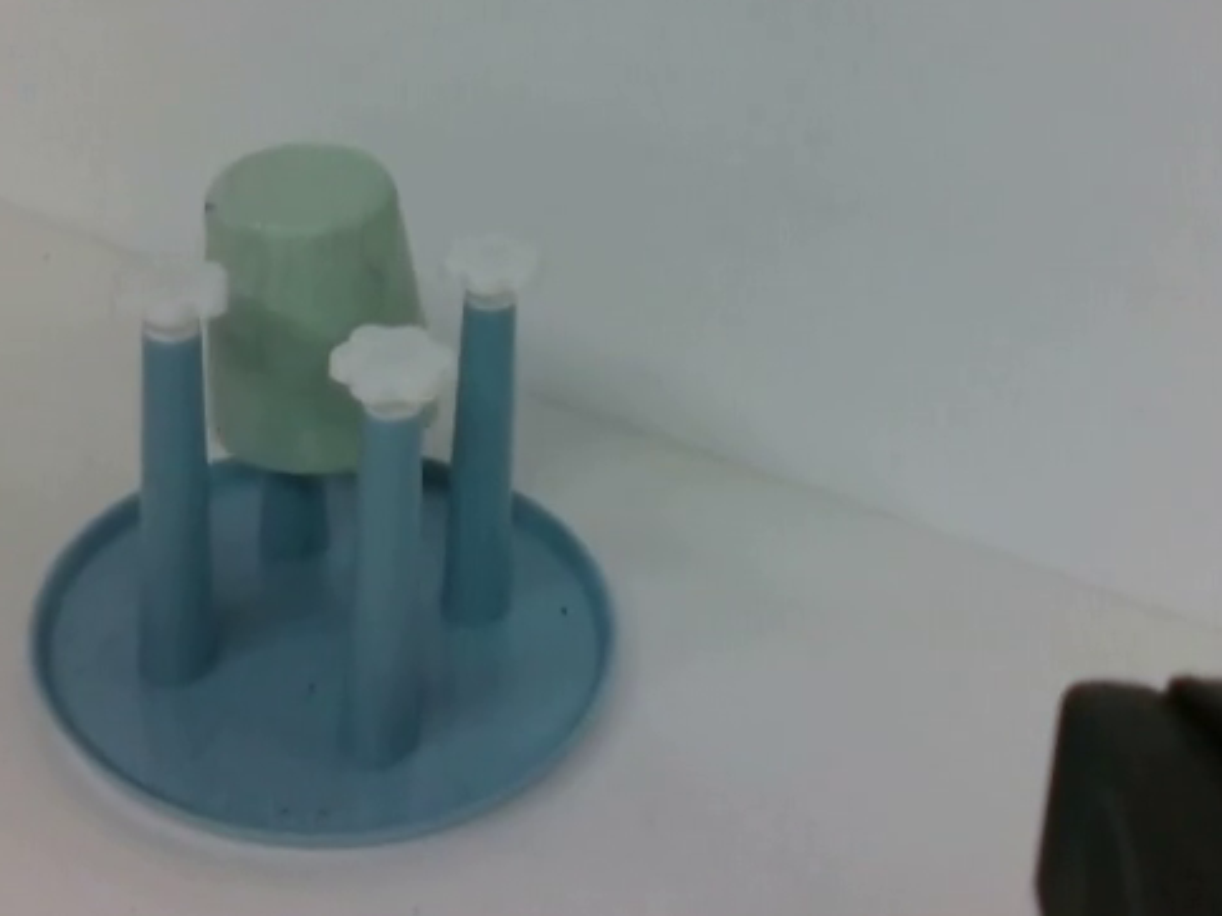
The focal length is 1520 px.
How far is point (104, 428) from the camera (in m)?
0.563
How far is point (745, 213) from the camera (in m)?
0.537
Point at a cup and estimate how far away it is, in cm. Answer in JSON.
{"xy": [299, 309], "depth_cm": 41.1}
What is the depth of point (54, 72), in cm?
66.0
